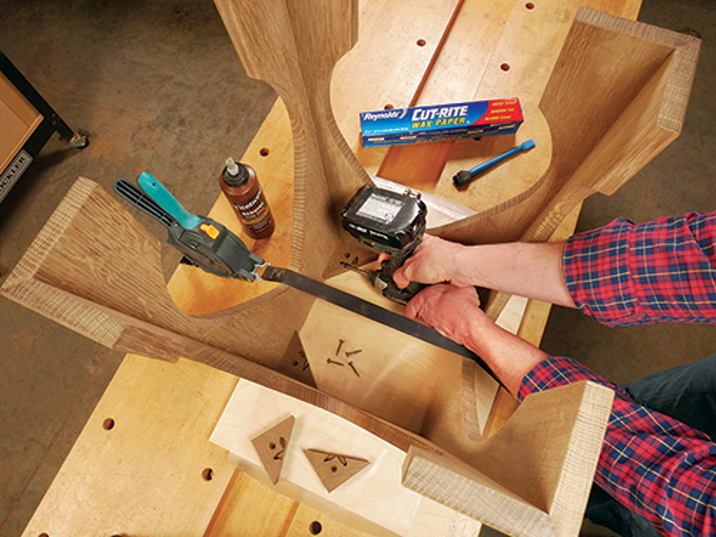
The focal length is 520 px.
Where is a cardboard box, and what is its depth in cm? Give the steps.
Location: (441, 122)
Endpoints: (361, 129), (521, 113)
Apparent span = sqrt((521 - 361)^2 + (129 - 113)^2) = 161 px
Real span: about 32.5 cm
Depth = focal length * real span / apparent span = 520 * 32.5 / 161 = 105.0 cm
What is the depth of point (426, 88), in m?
1.129
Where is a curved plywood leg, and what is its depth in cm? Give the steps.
Location: (597, 121)
Endpoints: (489, 310), (666, 32)
Apparent span = sqrt((666 - 489)^2 + (310 - 32)^2) = 330 px
Real span: about 48.0 cm
Depth = focal length * real span / apparent span = 520 * 48.0 / 330 = 75.6 cm
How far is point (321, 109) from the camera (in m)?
0.781
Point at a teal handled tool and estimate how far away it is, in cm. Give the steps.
Location: (247, 265)
Endpoints: (115, 191), (487, 368)
Apparent span = sqrt((487 - 115)^2 + (368 - 191)^2) = 412 px
Real span: about 65.2 cm
Depth = focal length * real span / apparent span = 520 * 65.2 / 412 = 82.3 cm
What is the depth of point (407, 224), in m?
0.807
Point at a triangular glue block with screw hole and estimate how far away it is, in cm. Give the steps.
Location: (274, 447)
Endpoints: (271, 481), (291, 415)
Apparent span = sqrt((291 - 271)^2 + (481 - 415)^2) = 69 px
Real span: about 11.2 cm
Depth = focal length * real span / apparent span = 520 * 11.2 / 69 = 84.4 cm
